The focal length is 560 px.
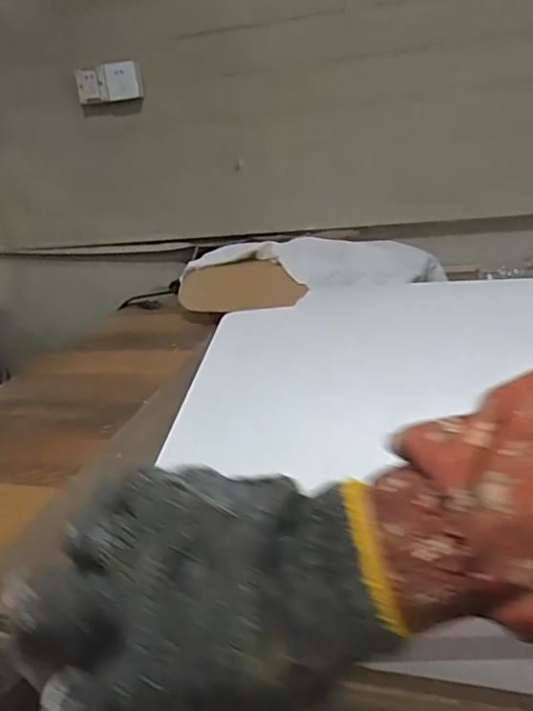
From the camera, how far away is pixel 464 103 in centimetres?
135.2

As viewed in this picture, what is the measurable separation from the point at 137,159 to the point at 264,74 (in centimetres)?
46.7

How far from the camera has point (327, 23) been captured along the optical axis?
1.385 meters

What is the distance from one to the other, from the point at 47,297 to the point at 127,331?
645 millimetres

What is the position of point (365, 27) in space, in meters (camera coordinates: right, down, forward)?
(0.248, -0.823, 1.405)

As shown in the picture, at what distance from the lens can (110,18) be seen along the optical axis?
59.45 inches

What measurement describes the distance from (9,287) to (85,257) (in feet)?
0.954

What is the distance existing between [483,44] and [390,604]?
4.514 ft

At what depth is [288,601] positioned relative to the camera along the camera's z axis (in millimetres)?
195

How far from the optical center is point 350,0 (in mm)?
1416

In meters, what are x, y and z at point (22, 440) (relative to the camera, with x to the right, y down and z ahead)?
(-0.352, 0.122, 0.808)

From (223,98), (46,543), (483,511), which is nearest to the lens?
(483,511)

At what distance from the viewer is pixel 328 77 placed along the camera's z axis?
145.3 cm

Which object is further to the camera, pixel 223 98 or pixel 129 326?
pixel 223 98

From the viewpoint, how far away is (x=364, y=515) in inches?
7.90

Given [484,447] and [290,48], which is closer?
[484,447]

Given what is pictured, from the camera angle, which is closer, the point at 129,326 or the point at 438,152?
the point at 129,326

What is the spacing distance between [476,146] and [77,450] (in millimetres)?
1289

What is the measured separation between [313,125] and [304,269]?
27.22 inches

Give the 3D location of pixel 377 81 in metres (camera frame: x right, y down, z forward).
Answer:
(0.276, -0.678, 1.386)

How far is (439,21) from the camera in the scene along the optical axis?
131.0cm

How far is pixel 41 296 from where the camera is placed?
1735 mm

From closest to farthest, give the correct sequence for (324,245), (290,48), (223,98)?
(324,245)
(290,48)
(223,98)
